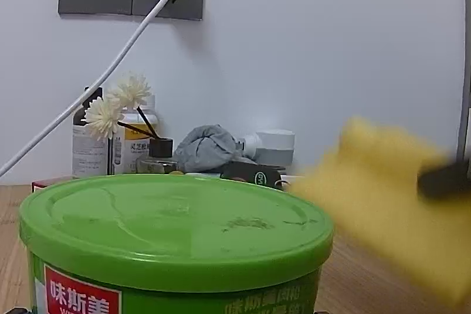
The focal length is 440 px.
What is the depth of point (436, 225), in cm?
18.5
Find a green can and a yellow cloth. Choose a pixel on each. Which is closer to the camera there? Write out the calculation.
Green can: pixel (175, 291), depth ≈ 8.8 cm
Yellow cloth: pixel (458, 243), depth ≈ 17.5 cm
Comparison: 8.8 < 17.5
Answer: green can
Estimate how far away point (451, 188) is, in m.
0.171
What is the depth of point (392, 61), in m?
0.517
